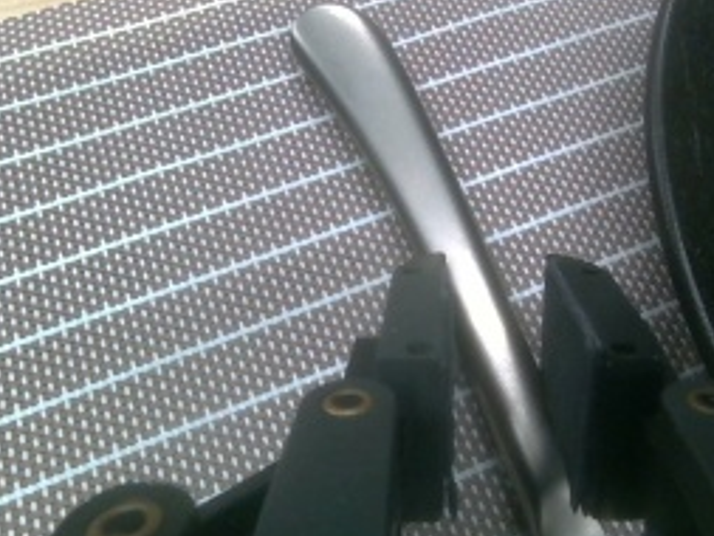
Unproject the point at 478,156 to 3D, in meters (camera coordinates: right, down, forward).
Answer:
(0.026, -0.023, 0.126)

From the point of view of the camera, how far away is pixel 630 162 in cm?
12.3

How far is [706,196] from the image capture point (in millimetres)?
96

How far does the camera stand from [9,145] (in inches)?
5.25

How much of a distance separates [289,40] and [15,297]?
0.248 ft

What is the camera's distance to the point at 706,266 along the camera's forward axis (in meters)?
0.090

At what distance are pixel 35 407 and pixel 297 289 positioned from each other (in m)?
0.049

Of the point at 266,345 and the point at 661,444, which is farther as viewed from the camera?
the point at 266,345

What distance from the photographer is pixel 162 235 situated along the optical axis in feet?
0.407

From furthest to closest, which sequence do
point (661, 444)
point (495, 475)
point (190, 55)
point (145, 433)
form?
point (190, 55), point (145, 433), point (495, 475), point (661, 444)

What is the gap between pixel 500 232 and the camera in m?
0.119

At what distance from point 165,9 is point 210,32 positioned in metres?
0.012

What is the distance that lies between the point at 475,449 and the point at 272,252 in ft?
0.181

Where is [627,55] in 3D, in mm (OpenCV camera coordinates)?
(62, -49, 133)

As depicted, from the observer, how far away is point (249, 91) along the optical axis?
0.443 feet

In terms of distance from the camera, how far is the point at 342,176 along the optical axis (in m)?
0.125

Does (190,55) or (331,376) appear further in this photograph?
(190,55)

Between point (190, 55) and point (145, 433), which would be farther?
point (190, 55)

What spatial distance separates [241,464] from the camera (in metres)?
0.107

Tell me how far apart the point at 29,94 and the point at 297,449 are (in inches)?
4.39

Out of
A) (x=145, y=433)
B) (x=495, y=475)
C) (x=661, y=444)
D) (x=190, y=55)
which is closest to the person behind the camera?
(x=661, y=444)

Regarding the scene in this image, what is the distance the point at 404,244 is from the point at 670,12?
0.066 meters

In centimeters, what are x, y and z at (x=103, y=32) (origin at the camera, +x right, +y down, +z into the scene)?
(-5.5, -5.2, 14.3)
